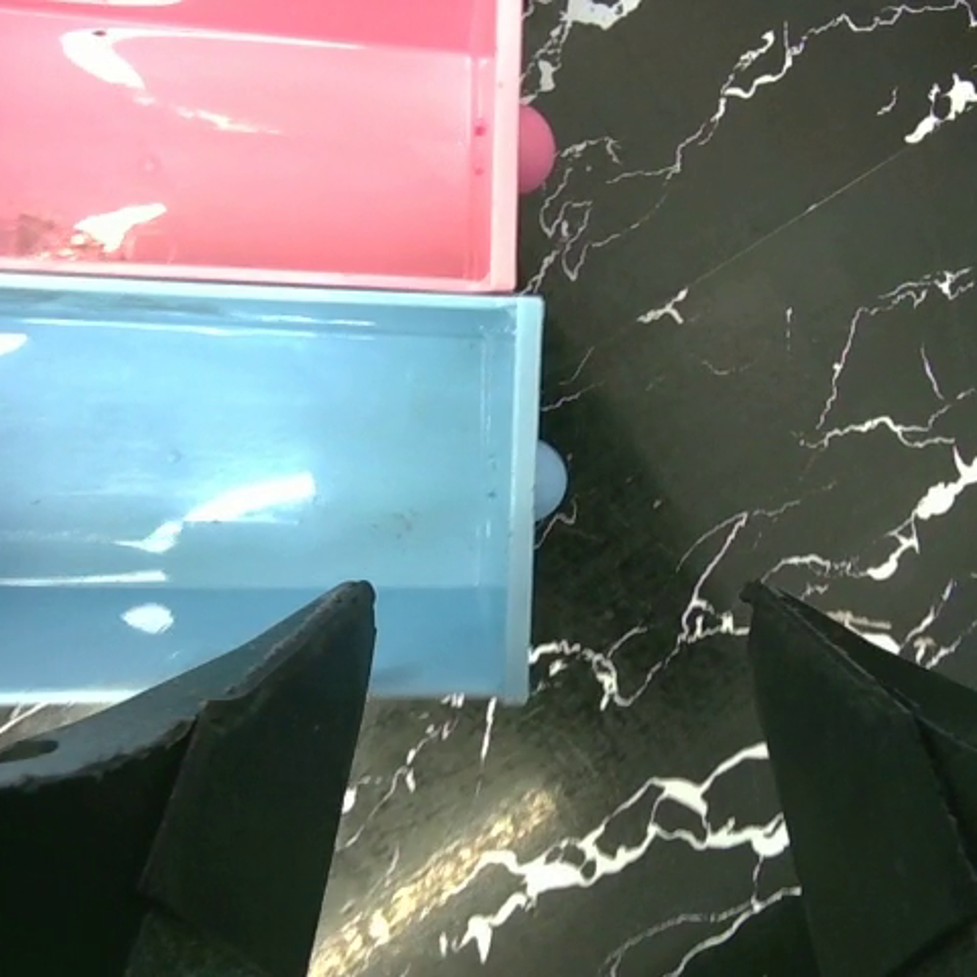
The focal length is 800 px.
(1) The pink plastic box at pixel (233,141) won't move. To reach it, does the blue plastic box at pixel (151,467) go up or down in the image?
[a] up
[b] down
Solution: a
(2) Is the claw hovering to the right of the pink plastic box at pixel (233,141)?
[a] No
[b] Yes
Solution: b
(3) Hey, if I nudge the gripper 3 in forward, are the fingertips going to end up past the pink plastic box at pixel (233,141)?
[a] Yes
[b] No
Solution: b
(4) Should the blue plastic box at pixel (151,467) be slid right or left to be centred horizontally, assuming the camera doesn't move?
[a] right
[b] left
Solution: a
